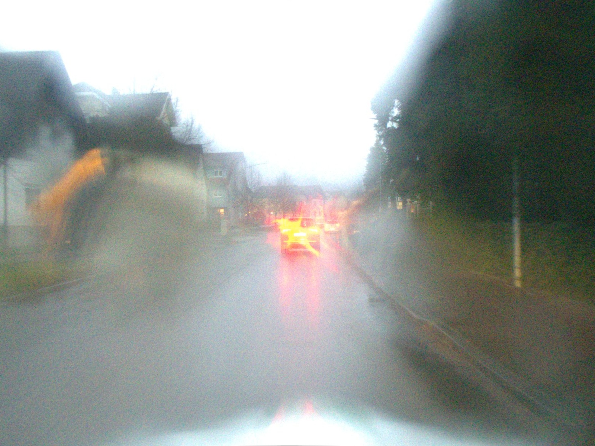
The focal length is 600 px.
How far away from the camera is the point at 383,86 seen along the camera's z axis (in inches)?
728

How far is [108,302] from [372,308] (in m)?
4.82

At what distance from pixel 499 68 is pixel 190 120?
81.0 ft

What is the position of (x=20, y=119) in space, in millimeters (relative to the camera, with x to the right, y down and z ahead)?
(-7779, -2757, 16703)

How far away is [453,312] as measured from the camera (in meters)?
9.62

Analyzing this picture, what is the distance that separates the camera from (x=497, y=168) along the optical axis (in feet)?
46.0

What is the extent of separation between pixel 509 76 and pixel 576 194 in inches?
91.6

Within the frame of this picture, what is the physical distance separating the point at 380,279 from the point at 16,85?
1148 cm

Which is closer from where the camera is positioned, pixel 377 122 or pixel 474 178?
pixel 474 178

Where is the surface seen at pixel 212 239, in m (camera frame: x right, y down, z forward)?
(-6.26, 1.15, 44.10)

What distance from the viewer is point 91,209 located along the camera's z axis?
4689 cm

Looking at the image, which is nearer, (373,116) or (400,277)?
(400,277)

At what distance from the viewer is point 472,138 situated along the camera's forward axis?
13151 millimetres

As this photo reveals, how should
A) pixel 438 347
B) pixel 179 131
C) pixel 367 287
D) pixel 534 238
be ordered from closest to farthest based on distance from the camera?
1. pixel 438 347
2. pixel 534 238
3. pixel 367 287
4. pixel 179 131

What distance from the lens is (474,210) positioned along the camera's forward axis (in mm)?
15216

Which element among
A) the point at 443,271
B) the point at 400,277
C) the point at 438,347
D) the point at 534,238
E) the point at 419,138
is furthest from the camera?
the point at 419,138

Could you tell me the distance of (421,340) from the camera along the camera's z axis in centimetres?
771

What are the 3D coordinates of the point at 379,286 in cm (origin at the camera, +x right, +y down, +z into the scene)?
(192, 141, 1409)

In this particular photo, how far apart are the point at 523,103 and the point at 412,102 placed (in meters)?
7.89

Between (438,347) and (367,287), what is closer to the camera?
(438,347)

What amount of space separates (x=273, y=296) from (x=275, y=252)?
14652 mm

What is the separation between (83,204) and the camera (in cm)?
4676

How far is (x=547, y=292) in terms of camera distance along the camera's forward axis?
10.6 meters
